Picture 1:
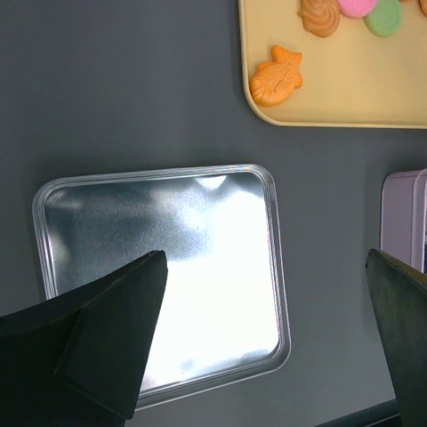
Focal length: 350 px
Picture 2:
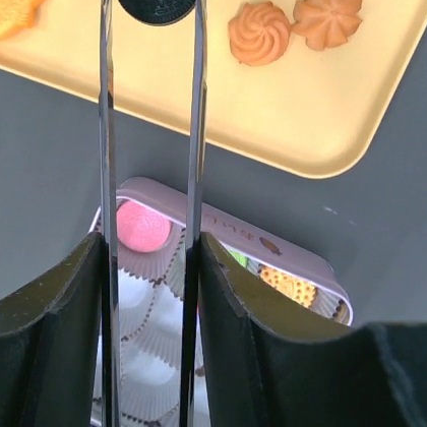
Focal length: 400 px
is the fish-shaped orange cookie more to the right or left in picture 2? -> Left.
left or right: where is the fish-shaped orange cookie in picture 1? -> Right.
